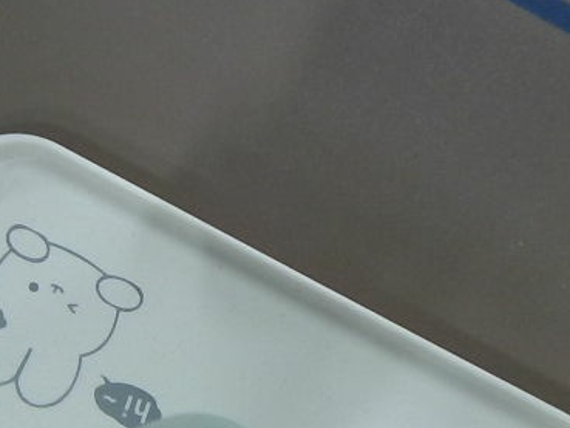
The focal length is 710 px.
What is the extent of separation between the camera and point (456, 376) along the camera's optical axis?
0.281m

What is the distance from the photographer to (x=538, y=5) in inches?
11.00

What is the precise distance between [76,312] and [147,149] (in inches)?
2.80

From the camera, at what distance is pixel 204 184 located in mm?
282

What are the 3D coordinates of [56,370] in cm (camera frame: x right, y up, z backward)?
(-9.1, -6.2, -28.1)

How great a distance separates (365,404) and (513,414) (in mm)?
57

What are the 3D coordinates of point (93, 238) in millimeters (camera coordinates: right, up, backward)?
(-76, -10, -279)

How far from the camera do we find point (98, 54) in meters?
0.280

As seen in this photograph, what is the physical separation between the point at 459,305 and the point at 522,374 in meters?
0.037

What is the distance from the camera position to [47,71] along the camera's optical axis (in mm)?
281

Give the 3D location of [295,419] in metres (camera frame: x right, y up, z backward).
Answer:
(0.004, -0.081, -0.282)

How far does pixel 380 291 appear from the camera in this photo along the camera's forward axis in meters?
0.283

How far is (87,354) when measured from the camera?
28.1 centimetres

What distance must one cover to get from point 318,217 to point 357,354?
5.6 centimetres

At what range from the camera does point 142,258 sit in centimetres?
28.0

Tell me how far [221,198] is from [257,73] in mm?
51

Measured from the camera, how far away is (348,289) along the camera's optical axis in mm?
283

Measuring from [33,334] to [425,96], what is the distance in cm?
18.2
